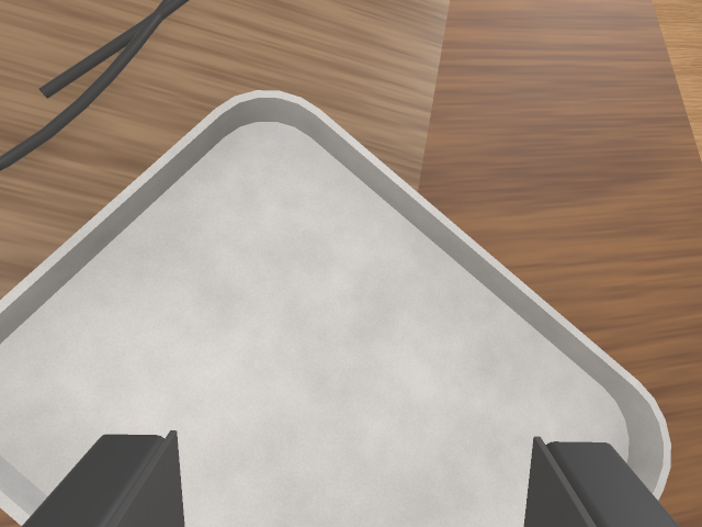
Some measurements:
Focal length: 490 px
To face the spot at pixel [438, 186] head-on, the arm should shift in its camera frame up.
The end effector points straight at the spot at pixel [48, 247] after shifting 14.7 cm left and 1.1 cm up.
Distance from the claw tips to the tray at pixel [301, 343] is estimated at 15.7 cm.
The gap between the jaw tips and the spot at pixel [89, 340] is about 18.2 cm.
